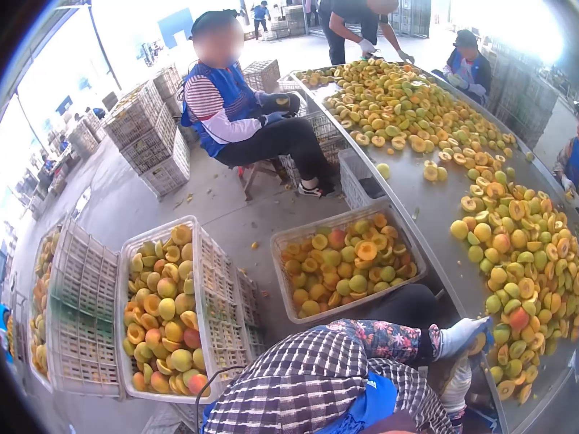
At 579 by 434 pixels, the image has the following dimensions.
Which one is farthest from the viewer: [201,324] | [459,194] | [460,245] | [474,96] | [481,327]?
[474,96]

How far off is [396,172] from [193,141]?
69.97 inches

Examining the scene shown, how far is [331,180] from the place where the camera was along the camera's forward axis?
120.5 cm

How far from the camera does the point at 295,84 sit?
174.5 centimetres

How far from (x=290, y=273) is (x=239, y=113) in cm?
74.9

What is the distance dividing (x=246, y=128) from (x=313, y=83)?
0.703 meters

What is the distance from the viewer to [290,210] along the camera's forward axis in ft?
4.266

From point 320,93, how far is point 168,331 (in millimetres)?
1407

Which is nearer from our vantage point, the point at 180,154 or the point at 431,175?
the point at 431,175

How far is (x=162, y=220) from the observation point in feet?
5.378

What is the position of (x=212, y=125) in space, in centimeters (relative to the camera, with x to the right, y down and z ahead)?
(-32.2, -37.0, 81.8)

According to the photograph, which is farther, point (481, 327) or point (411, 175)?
point (411, 175)

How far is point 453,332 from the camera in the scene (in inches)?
11.95

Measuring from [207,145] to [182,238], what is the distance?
592 mm

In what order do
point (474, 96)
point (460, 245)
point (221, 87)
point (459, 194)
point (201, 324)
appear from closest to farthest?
1. point (201, 324)
2. point (460, 245)
3. point (459, 194)
4. point (221, 87)
5. point (474, 96)

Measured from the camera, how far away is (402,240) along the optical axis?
2.639ft

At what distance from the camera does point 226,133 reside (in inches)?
33.64

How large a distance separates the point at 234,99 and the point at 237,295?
2.637 ft

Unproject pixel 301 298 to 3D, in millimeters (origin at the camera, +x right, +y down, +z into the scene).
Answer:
(42, 307, 803)

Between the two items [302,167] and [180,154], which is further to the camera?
[180,154]

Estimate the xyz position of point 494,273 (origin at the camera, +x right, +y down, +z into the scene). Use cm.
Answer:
(60.9, 16.8, 43.3)

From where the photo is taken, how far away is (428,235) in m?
0.632

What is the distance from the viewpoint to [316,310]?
77.5 centimetres
